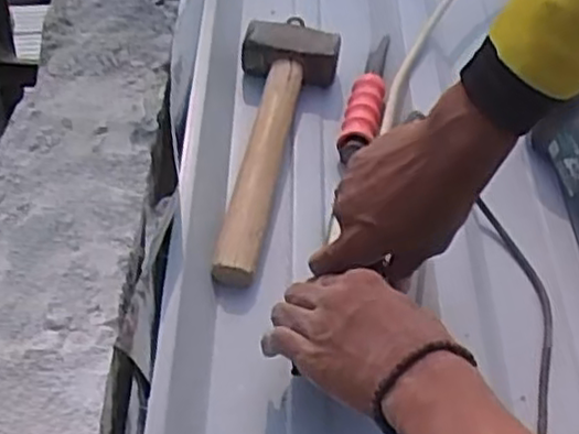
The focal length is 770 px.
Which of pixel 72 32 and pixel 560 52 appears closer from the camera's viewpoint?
pixel 560 52

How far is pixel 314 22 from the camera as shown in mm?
1592

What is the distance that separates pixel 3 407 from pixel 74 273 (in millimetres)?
94

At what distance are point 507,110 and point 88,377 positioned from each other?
28.6 cm

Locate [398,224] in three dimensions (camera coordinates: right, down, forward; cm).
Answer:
(6.9, 0.5, 48.7)

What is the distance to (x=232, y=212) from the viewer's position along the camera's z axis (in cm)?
60.7

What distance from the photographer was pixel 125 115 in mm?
581

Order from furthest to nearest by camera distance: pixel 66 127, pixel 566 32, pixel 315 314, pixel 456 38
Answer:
pixel 456 38 → pixel 66 127 → pixel 315 314 → pixel 566 32

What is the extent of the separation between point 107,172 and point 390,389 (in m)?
0.260

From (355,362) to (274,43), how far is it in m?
0.373

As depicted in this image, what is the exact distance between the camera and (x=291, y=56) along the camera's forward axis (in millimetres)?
719

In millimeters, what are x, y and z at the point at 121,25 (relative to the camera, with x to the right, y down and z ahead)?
(-145, -165, 671)

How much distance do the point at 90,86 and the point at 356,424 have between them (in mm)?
331

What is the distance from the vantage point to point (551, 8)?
41.1 cm

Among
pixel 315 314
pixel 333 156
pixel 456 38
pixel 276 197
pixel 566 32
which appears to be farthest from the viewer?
pixel 456 38

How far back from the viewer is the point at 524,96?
443mm

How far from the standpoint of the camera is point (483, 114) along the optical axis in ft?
1.493

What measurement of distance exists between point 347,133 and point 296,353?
251 millimetres

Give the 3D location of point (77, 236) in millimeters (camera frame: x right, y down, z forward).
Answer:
(-139, 13, 505)

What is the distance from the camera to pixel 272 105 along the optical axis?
2.215 feet

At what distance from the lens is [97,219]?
519 millimetres

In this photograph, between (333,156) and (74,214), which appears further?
(333,156)
